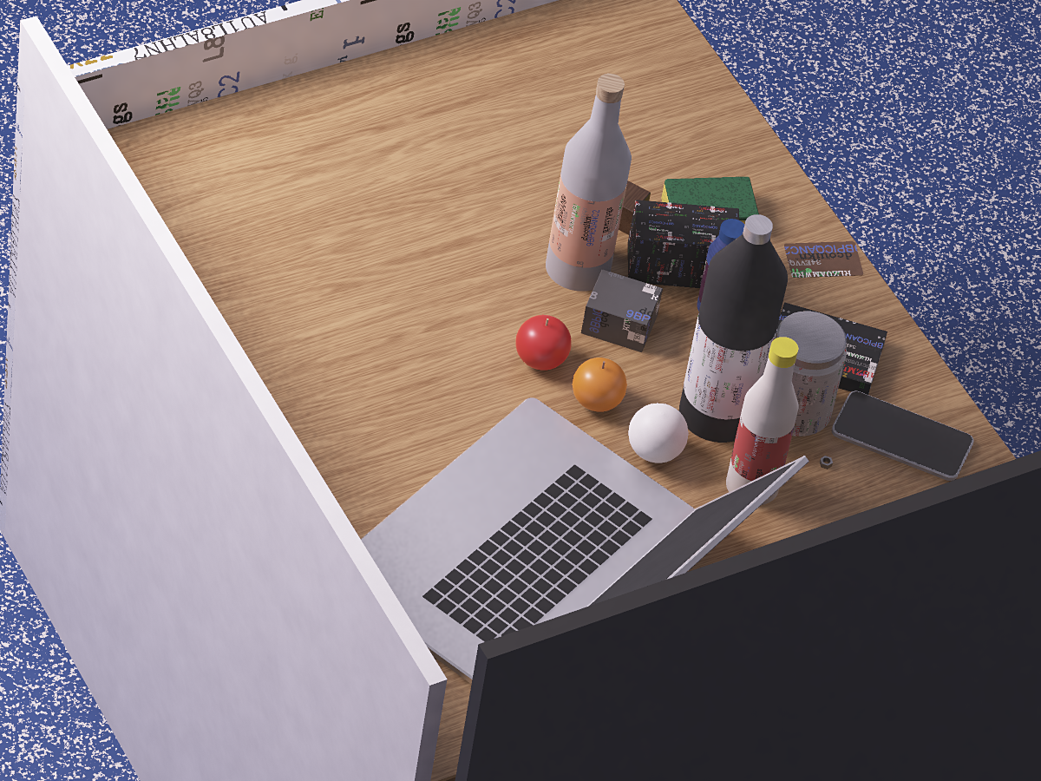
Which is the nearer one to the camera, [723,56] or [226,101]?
[226,101]

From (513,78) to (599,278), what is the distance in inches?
14.81

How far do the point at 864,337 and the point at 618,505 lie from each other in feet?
1.29

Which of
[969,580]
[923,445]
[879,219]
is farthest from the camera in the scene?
[879,219]

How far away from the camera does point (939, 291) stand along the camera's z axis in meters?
6.32

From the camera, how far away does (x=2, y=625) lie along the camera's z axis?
18.887 ft

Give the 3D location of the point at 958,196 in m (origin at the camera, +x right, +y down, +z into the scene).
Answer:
(0.617, -0.273, 6.450)

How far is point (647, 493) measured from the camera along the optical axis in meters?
5.07

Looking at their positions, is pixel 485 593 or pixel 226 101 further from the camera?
pixel 226 101

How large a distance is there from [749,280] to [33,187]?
2.938 feet

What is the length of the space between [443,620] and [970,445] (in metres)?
0.67

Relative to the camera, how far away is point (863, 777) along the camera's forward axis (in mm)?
5011

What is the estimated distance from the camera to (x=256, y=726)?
515.9cm

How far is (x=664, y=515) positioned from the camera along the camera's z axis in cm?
505.4

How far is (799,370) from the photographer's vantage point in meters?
5.08

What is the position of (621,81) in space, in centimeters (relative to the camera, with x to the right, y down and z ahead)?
(11.2, -34.3, 508.3)

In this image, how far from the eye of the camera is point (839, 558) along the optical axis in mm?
4645

